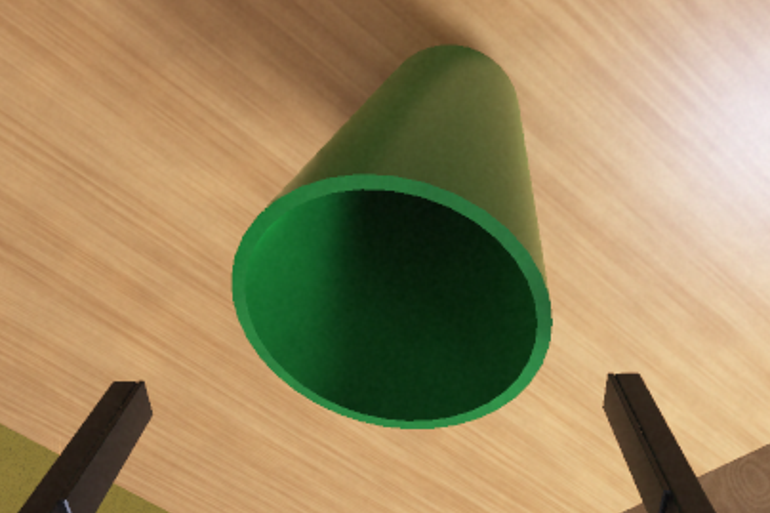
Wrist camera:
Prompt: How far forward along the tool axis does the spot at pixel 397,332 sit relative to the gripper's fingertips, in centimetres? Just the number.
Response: 4.0

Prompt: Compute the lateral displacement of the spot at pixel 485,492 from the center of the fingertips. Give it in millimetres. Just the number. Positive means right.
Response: 47

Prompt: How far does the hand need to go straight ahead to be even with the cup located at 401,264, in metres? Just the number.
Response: 0.067

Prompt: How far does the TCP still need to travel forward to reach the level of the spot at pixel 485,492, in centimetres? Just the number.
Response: 15.1

